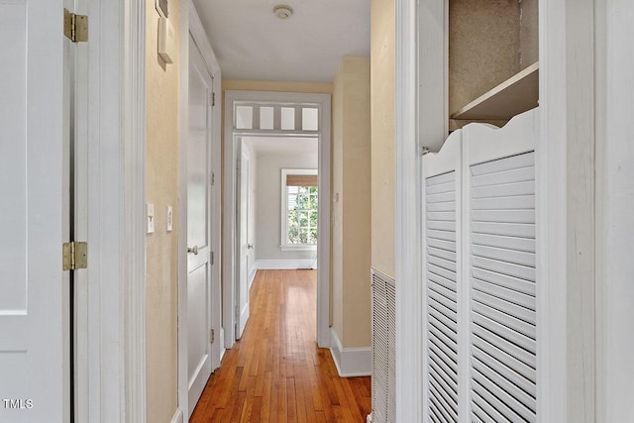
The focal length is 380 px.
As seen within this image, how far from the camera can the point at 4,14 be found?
1121mm

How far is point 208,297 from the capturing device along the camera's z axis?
2.92 metres

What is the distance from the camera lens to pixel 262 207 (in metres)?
8.11

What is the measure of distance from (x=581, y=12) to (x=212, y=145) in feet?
9.21

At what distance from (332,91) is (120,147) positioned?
8.34 ft

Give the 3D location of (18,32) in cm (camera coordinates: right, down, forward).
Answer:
(-89, -53, 113)

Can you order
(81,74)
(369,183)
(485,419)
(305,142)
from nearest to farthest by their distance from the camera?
(485,419) < (81,74) < (369,183) < (305,142)

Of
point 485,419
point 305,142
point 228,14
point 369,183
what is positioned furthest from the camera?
point 305,142

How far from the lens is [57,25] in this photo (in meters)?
1.14

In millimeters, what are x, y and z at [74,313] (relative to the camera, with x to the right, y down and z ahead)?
(-788, 332, 1229)

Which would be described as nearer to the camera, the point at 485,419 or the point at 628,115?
the point at 628,115

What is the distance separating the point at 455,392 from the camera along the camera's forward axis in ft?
3.73

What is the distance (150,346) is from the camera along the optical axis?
153 centimetres

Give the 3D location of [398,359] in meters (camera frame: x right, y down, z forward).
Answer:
(0.33, 0.59, 1.52)

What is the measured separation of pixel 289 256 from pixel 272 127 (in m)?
5.01

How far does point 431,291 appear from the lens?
135cm

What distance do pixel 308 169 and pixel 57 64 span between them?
23.2ft

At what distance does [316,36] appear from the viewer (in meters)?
2.65

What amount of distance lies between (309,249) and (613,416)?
776cm

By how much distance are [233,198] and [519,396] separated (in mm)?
2976

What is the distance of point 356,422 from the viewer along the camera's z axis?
223 cm

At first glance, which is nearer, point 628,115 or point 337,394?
point 628,115

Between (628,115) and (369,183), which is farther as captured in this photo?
(369,183)
